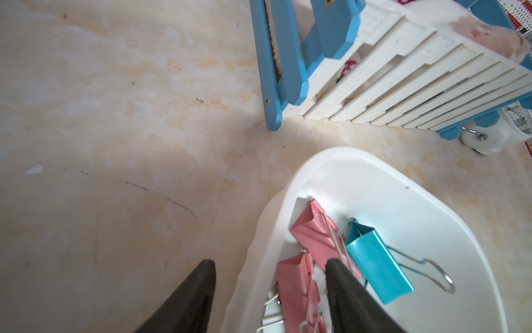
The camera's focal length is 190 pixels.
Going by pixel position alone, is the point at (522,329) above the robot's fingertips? No.
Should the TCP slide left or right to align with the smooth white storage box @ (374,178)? Confirmed: right.
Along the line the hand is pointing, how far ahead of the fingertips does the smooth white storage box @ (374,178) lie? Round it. Still 0.04 metres.
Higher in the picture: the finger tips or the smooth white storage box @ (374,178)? In the picture, the smooth white storage box @ (374,178) appears higher than the finger tips.
